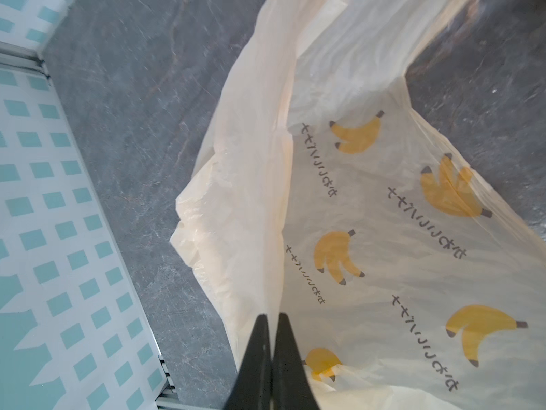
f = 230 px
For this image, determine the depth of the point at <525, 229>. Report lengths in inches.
Roughly 7.8 in from the viewpoint.
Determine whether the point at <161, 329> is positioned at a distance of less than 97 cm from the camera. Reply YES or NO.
YES
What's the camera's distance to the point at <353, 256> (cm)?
Somewhere near 24.8 cm.
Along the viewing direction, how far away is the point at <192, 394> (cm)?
45.1 cm.
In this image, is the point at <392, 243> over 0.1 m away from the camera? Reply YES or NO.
YES
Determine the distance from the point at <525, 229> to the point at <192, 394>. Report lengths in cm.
Looks like 55.5 cm.
